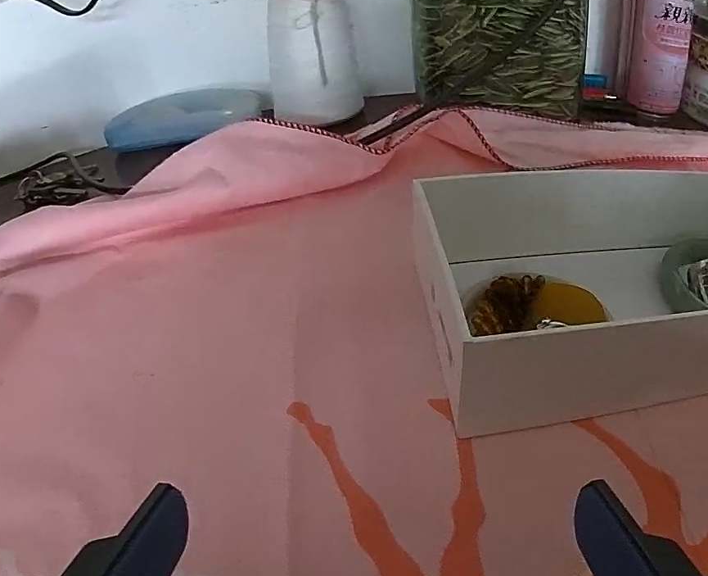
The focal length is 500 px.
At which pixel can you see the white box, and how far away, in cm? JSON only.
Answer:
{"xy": [650, 365], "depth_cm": 14.2}

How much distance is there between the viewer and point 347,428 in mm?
168

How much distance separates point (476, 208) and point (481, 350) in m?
0.095

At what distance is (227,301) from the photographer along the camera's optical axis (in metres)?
0.228

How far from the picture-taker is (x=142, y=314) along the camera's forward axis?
230 millimetres

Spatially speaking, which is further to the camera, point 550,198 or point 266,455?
point 550,198

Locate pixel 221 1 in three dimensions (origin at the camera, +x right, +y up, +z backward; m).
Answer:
(-0.118, 0.254, -0.381)

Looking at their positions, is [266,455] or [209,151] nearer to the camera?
[266,455]

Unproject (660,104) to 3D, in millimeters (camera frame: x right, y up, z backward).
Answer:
(270, 175, -373)

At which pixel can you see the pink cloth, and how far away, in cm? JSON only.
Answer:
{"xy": [186, 315], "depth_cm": 22.5}

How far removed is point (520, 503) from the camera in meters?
0.139

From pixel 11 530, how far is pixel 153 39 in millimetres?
412

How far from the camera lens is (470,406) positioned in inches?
5.85

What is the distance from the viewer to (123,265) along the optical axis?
10.35 inches

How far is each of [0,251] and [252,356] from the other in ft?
0.602

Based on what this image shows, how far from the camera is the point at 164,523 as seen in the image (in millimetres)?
90

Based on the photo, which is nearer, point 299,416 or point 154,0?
point 299,416

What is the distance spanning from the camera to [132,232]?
271 millimetres
